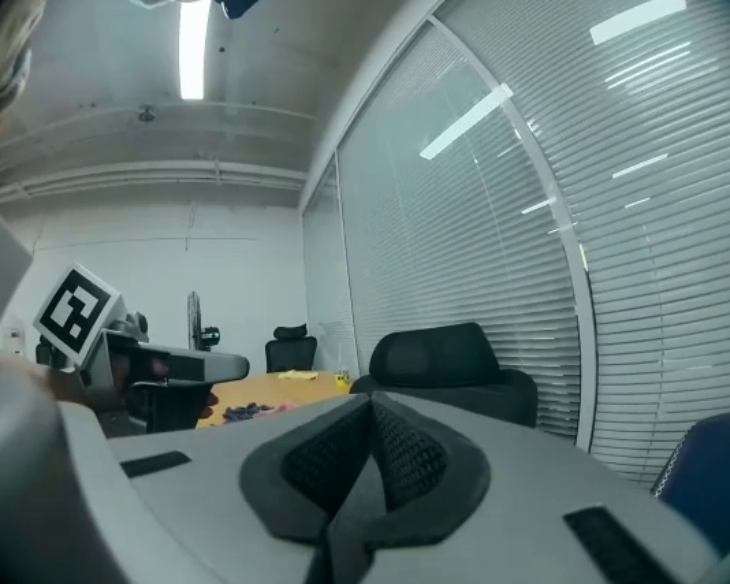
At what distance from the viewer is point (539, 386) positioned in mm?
386

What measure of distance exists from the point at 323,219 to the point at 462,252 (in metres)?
1.340

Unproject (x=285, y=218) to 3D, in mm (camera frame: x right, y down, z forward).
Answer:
(-1004, -919, 2418)

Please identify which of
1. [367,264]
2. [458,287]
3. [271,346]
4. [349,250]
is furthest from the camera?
[271,346]

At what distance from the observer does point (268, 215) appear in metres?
2.352

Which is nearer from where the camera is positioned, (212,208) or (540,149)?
(540,149)

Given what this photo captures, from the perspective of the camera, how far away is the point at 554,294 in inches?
14.42

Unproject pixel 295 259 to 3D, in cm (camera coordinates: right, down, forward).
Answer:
(-81.2, -38.4, 235.0)

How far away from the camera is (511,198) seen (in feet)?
1.429

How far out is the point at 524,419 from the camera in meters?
0.337

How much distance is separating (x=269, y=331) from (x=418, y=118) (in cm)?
219.2

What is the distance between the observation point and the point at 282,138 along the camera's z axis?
6.660 ft

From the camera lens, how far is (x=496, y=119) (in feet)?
1.382

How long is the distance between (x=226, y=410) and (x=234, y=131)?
273.2 cm

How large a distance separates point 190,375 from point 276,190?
2.892 meters

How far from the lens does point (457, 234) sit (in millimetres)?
599

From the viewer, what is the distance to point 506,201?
1.477 ft

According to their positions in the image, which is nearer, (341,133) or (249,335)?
(341,133)

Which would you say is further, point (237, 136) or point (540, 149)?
point (237, 136)

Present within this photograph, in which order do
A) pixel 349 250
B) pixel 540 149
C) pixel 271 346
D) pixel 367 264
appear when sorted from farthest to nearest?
pixel 271 346, pixel 349 250, pixel 367 264, pixel 540 149

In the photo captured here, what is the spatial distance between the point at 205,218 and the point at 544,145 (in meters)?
2.907

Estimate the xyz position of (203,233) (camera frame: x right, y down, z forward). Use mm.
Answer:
(-1860, -666, 1988)

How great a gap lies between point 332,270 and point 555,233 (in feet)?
4.291
